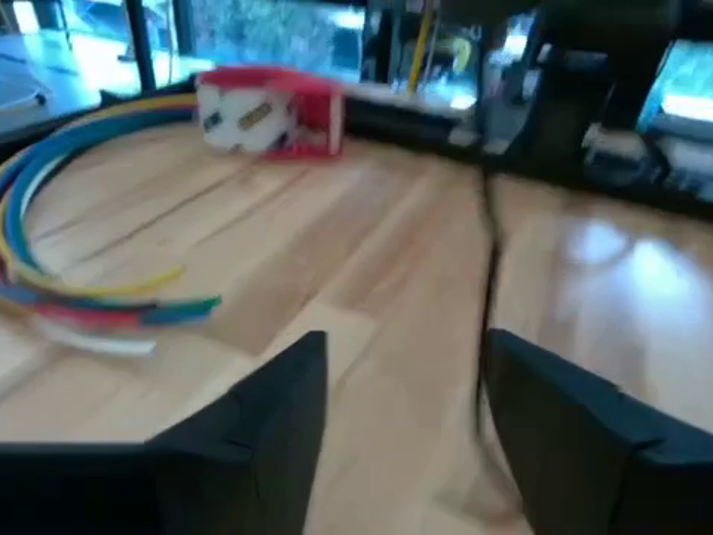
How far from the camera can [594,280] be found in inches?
11.72

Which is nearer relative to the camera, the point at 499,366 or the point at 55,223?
the point at 499,366

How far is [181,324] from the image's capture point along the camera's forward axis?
238mm

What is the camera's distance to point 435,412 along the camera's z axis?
206mm

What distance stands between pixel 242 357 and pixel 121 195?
0.190m

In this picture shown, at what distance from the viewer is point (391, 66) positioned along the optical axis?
209.8cm

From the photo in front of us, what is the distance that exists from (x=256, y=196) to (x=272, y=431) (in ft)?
1.009

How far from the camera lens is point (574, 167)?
392mm

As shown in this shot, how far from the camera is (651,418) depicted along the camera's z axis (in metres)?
0.063

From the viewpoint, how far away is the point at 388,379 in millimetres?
220

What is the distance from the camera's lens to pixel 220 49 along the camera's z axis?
12.234ft

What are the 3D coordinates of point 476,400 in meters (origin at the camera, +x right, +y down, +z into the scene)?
(0.053, 0.059, 0.213)

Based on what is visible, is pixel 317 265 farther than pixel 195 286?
Yes

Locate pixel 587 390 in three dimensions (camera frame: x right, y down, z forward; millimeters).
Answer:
(35, 18, 72)

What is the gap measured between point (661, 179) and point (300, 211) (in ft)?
0.931

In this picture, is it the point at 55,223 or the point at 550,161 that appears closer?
the point at 55,223

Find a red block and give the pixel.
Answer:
[268, 113]

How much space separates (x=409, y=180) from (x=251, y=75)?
0.570ft
